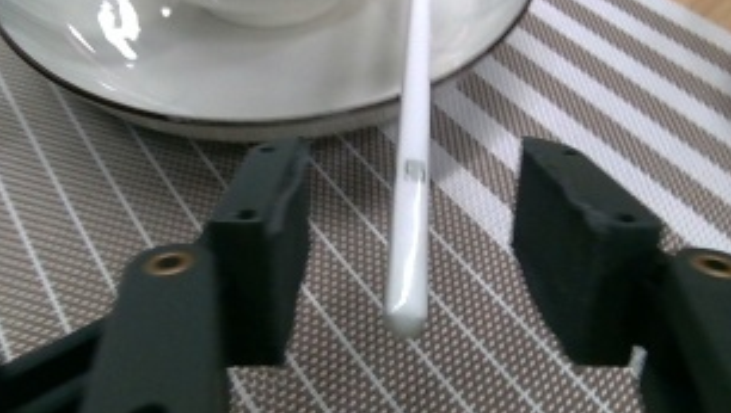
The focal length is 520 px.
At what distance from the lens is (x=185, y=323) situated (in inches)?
2.44

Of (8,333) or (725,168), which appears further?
(725,168)

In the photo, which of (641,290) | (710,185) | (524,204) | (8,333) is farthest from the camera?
(710,185)

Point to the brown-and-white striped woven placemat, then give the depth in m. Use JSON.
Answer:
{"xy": [17, 223], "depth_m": 0.141}

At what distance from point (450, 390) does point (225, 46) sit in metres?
0.13

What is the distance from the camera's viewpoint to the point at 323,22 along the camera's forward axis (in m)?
0.18

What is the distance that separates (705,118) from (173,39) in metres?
0.19

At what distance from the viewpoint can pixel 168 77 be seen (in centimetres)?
16.4

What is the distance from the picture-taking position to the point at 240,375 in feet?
0.40

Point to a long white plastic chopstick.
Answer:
[412, 175]

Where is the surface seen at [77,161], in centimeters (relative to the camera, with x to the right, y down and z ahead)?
(-8.5, -1.3, 15.3)

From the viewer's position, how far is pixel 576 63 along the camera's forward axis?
0.615 ft

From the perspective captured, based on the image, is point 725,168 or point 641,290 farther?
point 725,168

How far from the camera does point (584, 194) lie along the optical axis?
7.9 centimetres

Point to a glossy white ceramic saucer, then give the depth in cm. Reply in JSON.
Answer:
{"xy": [232, 79], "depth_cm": 16.4}

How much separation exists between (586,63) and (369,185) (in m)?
0.10

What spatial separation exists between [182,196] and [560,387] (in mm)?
111

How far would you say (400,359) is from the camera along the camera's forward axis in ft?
0.41

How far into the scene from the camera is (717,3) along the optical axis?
8.44 inches

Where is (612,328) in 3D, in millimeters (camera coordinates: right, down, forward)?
(37, 18, 77)
